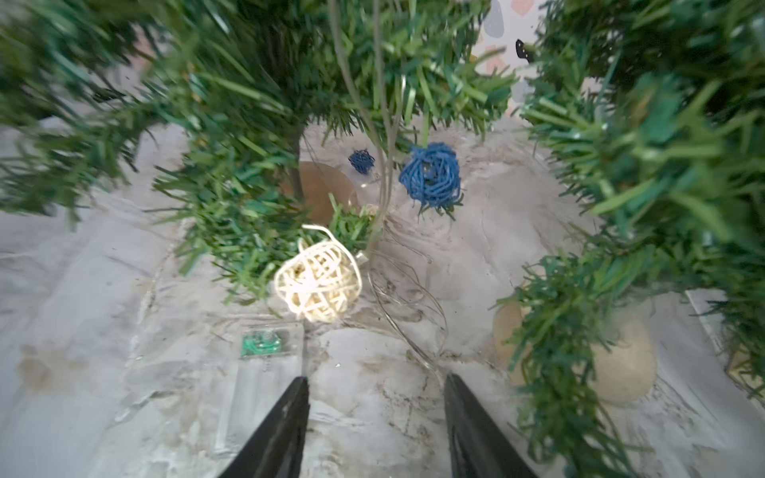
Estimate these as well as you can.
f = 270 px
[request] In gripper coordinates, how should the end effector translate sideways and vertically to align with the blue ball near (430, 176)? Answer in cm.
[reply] 2.5 cm to the right and 5.5 cm up
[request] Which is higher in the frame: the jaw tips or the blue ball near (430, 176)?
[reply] the blue ball near (430, 176)
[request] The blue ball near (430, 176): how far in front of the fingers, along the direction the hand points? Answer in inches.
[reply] 2.5 in
